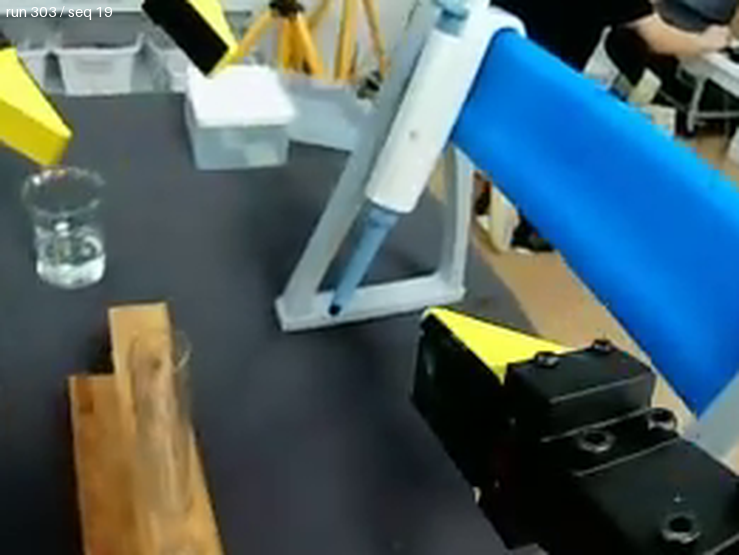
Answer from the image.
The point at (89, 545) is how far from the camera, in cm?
About 29.5 cm

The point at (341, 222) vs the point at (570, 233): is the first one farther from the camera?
Yep

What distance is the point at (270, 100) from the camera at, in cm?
About 62.2 cm

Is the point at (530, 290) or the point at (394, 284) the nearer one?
The point at (394, 284)

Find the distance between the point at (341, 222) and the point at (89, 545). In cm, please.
About 27.0 cm

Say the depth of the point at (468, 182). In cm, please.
About 44.9 cm

